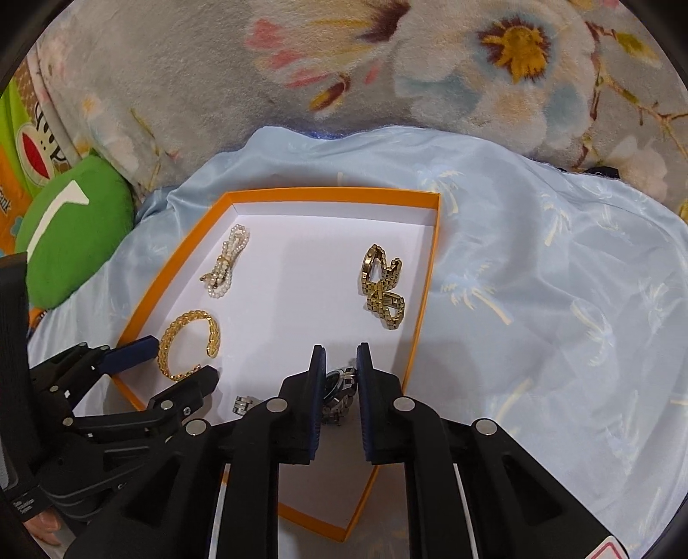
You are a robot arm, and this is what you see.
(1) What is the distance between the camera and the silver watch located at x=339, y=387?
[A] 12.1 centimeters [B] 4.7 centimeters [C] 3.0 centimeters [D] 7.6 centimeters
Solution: [A]
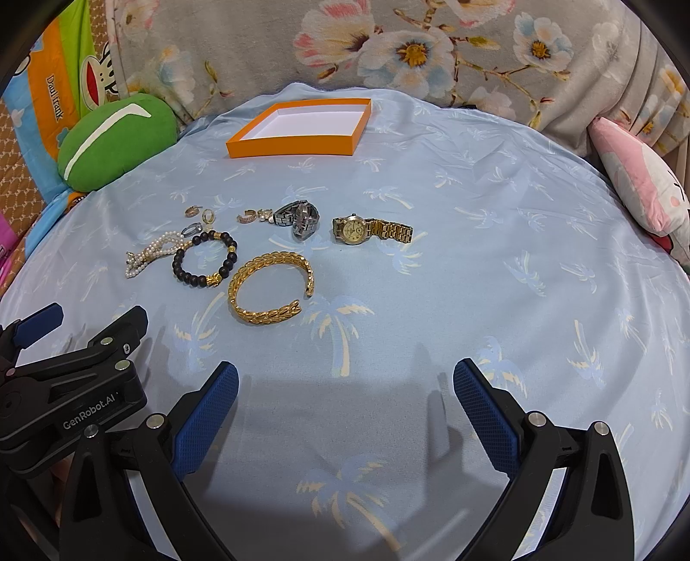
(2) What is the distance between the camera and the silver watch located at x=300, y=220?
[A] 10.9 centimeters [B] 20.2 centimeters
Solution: [B]
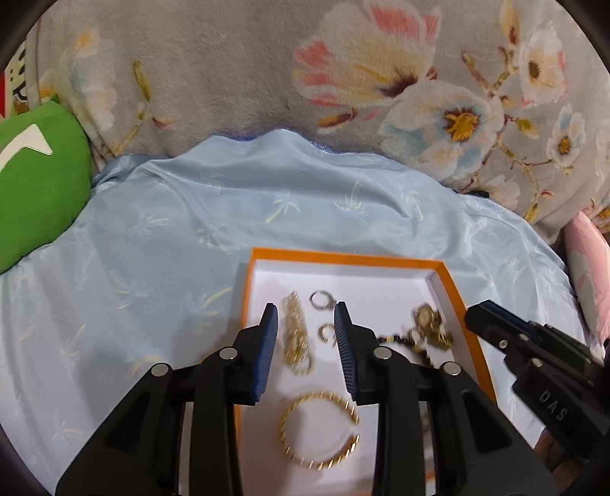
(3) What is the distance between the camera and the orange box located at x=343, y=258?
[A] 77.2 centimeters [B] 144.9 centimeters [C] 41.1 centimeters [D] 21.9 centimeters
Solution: [D]
